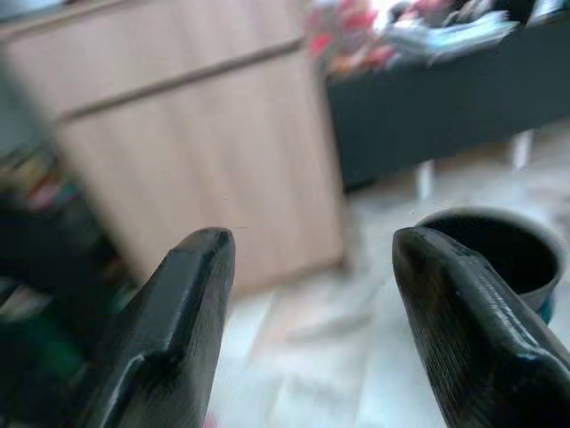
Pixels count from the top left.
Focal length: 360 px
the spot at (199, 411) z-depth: 0.071 m.
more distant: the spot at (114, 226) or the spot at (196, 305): The spot at (114, 226).
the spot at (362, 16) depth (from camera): 1.048 m.
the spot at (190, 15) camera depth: 0.675 m.
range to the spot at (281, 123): 0.823 m.
